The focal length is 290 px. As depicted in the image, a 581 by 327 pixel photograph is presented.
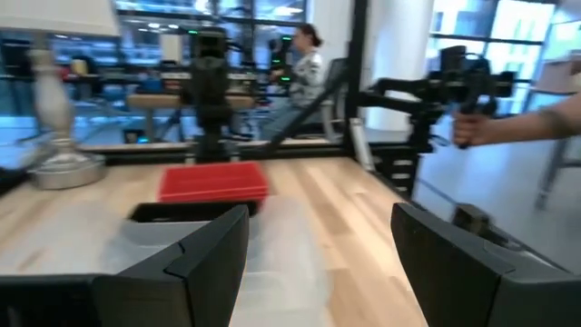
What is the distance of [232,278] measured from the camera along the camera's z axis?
87 mm

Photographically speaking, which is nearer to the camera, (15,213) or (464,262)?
(464,262)

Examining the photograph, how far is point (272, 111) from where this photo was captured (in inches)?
97.31

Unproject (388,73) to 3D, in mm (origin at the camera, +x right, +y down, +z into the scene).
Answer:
(1472, -1445, 4543)

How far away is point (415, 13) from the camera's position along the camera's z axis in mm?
4188

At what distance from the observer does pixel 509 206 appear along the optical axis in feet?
8.244

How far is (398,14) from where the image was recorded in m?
4.240

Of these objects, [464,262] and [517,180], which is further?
[517,180]

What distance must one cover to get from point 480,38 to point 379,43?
176.0 centimetres

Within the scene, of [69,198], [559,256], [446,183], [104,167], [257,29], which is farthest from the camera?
[257,29]

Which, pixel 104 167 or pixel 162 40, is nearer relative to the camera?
pixel 104 167

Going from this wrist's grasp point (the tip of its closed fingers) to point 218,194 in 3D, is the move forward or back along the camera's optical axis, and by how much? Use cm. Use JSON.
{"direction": "forward", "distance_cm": 29.8}

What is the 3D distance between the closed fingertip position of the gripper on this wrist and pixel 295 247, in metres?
0.320

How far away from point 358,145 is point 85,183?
0.617 metres

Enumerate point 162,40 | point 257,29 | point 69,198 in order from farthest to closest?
point 257,29 > point 162,40 > point 69,198

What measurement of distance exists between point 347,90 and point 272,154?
0.844 feet

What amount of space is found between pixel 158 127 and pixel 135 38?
2.669m

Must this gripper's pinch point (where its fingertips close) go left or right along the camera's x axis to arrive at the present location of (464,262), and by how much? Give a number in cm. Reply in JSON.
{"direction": "right", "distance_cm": 2.9}

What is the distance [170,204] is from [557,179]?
11.373 ft

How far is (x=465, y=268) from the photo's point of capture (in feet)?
0.220

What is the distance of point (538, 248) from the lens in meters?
1.957

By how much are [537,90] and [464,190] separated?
129.61 inches

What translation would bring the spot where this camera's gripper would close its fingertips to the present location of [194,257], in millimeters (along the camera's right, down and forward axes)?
(-32, 2, -43)

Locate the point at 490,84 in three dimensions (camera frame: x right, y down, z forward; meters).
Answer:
(0.406, -0.167, 0.599)

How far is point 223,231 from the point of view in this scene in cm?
8.1

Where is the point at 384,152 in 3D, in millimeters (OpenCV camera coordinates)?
(263, -41, 846)

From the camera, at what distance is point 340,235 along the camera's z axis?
44.8cm
